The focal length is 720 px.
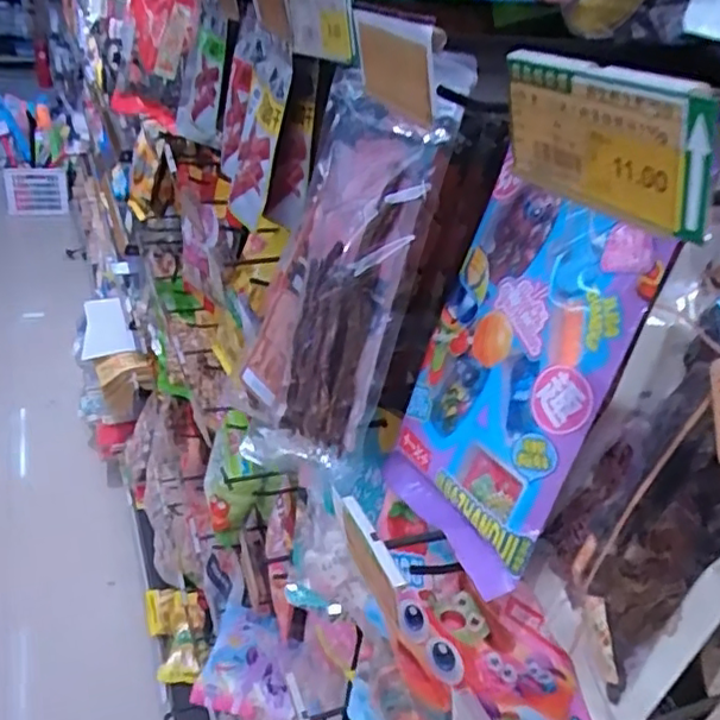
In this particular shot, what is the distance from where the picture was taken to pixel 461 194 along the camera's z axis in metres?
0.501

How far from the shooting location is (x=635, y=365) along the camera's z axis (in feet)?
1.239

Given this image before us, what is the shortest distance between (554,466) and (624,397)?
0.053 metres

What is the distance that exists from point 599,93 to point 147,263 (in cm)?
150.4

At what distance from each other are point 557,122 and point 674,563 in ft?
0.686

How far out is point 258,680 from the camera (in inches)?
36.03

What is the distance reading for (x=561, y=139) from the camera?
0.236 m

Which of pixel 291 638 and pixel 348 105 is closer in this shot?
pixel 348 105

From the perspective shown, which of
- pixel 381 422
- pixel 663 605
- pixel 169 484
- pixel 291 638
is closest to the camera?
pixel 663 605

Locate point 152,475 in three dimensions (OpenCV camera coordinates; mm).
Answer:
(-547, 306, 1905)

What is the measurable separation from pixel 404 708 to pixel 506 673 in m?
0.128

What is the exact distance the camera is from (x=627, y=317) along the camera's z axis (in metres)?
0.373

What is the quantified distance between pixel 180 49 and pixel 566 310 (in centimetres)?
104.4

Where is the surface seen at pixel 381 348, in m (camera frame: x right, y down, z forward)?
(0.014, -0.007, 0.472)

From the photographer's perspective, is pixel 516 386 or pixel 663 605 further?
pixel 516 386

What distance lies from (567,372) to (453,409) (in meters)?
0.101

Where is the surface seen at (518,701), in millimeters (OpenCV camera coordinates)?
(104, 224, 472)

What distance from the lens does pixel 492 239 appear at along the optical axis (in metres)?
0.472

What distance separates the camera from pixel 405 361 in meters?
0.572

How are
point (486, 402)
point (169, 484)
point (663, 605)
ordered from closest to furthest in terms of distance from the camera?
1. point (663, 605)
2. point (486, 402)
3. point (169, 484)

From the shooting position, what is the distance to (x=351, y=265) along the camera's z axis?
482 millimetres

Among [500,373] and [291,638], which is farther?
[291,638]

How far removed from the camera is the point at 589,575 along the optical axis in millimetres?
370
